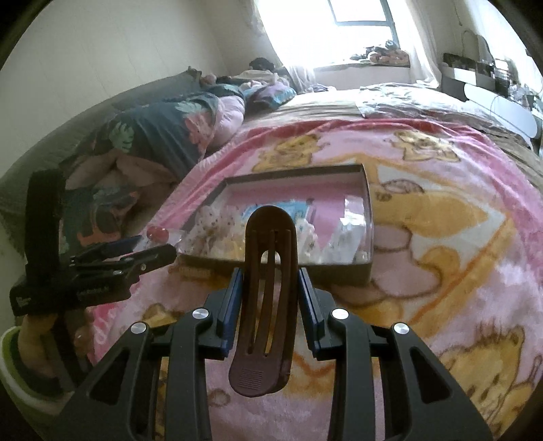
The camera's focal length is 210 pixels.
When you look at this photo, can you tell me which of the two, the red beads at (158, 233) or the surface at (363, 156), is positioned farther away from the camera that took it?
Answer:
surface at (363, 156)
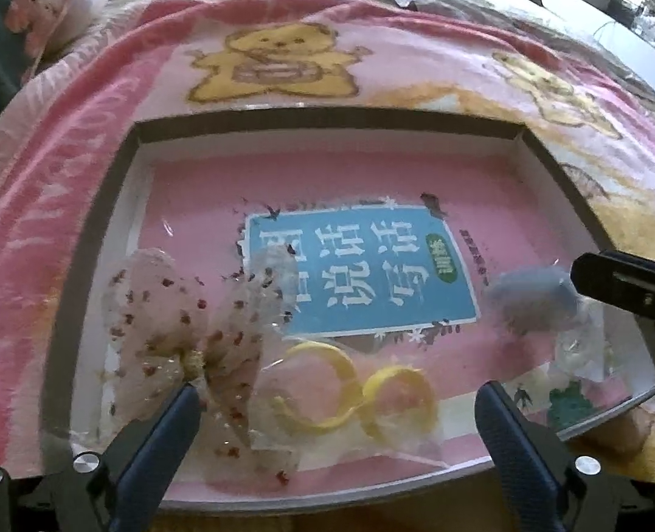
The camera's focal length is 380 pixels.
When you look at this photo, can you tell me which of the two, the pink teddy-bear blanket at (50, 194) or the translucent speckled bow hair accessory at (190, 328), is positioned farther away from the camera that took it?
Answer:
pink teddy-bear blanket
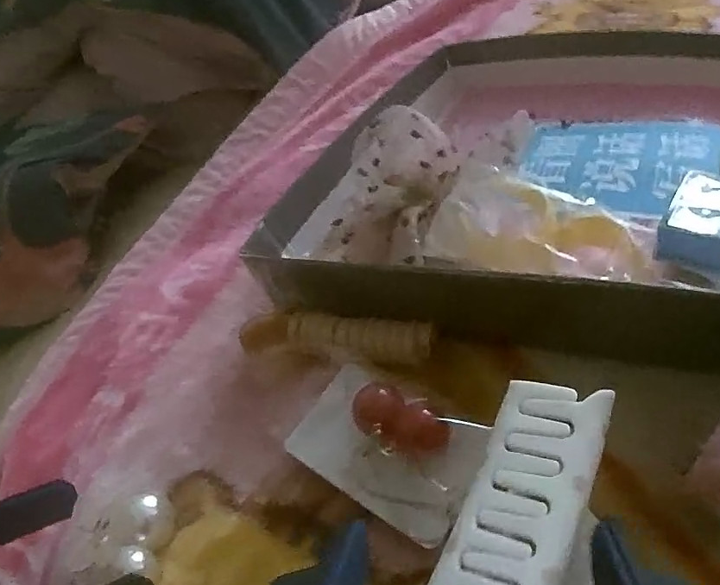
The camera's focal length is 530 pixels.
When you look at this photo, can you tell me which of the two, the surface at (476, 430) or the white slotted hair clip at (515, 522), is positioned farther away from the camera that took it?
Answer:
surface at (476, 430)
